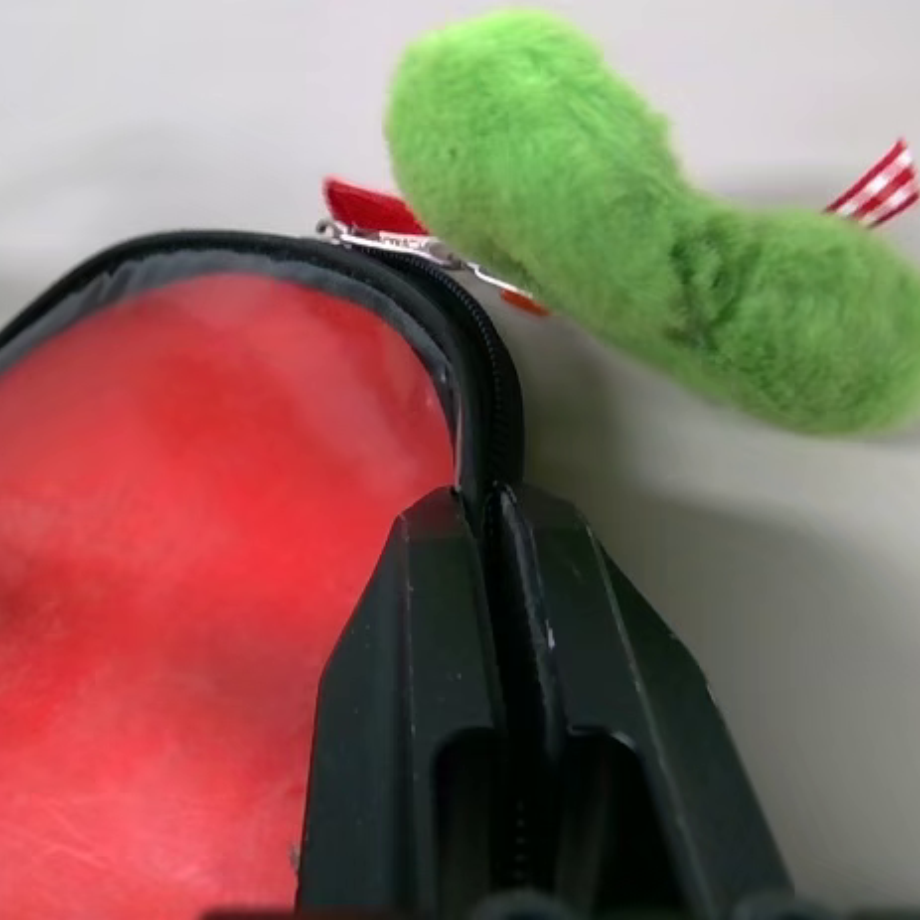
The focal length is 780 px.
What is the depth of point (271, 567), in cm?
10.6
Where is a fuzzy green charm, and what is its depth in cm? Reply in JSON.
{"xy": [652, 235], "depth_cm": 8.8}
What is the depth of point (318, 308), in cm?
12.5
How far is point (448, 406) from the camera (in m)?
0.104
